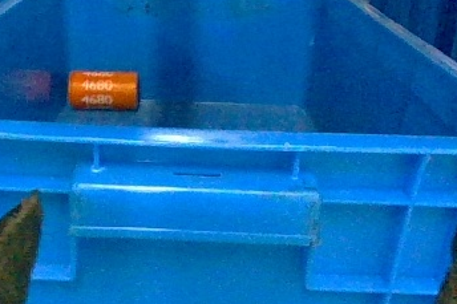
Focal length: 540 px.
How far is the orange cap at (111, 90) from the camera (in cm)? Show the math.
Physical span ≈ 8.0 cm
Edge pixels: (68, 90), (138, 91)
Span in pixels = √((138 - 68)² + (91 - 90)²) = 70 px
Distance from the camera = focal length · physical span / span in pixels = 540 · 8.0 / 70 = 61.7 cm
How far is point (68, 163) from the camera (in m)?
0.225
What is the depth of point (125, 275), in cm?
24.9
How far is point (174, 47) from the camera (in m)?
0.628
